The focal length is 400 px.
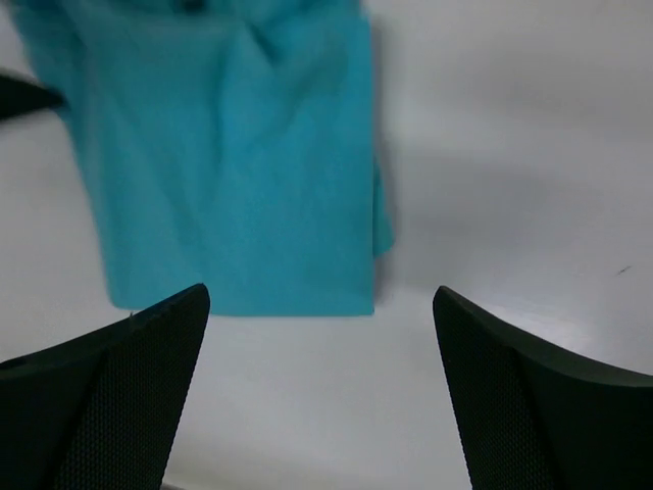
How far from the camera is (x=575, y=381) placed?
0.06 meters

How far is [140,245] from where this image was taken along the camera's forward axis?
0.30 m

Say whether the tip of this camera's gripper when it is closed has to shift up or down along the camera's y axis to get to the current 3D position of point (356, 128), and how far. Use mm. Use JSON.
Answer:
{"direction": "up", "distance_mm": 92}

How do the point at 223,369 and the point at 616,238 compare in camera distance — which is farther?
the point at 223,369

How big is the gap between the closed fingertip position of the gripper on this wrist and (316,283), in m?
0.14

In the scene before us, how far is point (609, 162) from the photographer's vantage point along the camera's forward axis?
0.866 feet

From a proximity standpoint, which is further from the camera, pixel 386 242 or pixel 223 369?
pixel 223 369

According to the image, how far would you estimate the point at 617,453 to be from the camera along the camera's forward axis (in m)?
0.06

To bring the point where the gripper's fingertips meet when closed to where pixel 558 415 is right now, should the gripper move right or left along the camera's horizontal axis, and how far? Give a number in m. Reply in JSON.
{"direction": "right", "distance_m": 0.043}

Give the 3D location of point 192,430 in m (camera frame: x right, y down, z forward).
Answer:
(-0.141, 0.184, 0.389)

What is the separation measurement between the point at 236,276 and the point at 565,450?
25.4 centimetres

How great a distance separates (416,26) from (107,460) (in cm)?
27.2

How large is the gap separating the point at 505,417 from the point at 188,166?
0.813 ft

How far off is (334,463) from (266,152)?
0.970 feet

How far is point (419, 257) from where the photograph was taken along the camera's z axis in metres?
0.30

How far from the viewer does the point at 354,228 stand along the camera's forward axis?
278mm

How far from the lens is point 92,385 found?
0.08 m

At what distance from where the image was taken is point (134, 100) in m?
0.26

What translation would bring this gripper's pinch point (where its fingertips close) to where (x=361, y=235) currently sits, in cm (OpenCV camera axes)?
(2.4, -2.4, 13.0)

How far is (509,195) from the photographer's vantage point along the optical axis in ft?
0.92

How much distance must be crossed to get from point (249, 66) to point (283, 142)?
0.162 ft

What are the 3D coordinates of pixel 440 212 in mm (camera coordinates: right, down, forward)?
(76, -21, 290)

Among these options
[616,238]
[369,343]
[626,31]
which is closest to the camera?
[626,31]

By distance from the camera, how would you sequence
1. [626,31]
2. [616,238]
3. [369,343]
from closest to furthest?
[626,31] < [616,238] < [369,343]

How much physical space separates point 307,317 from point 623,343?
0.24m

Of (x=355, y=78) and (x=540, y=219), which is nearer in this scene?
(x=355, y=78)

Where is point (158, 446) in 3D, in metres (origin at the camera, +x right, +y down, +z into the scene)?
(-0.048, 0.056, 0.109)
